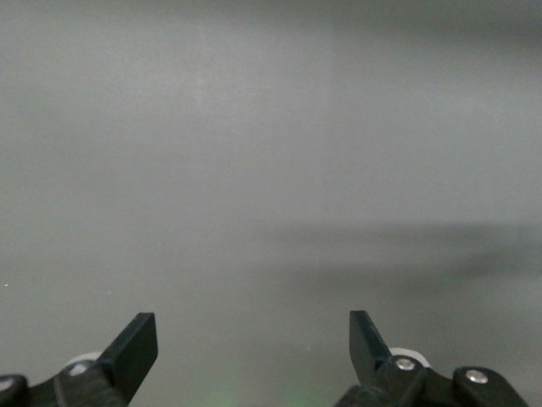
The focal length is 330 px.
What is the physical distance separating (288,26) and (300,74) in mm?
75

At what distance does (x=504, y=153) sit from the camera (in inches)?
22.35

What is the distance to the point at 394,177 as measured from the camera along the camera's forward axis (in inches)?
22.66

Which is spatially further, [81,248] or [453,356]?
[453,356]

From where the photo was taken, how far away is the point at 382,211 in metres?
0.587

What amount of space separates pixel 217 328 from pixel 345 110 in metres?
0.461

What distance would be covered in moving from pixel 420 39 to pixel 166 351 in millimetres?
718

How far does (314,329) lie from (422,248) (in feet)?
0.825

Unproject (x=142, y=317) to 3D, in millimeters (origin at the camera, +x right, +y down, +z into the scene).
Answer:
(-58, 51, 149)

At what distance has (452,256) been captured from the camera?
1.977 ft

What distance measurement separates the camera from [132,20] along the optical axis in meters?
0.531

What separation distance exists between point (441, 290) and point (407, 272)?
77 millimetres

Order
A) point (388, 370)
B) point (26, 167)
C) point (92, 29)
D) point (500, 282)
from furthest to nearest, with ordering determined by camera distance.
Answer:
point (500, 282), point (26, 167), point (92, 29), point (388, 370)

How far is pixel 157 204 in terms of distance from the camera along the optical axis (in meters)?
0.586

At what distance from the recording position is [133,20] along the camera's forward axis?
0.531m

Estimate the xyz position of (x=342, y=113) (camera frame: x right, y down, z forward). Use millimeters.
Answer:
(121, -151, 556)

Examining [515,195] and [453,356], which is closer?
[515,195]

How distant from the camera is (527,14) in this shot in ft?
1.728

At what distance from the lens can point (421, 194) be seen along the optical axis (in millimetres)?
581

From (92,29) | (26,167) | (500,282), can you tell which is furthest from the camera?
(500,282)

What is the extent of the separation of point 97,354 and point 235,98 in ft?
1.805

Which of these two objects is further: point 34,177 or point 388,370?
point 34,177

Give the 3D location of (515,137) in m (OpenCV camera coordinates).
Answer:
(0.420, -0.114, 0.562)
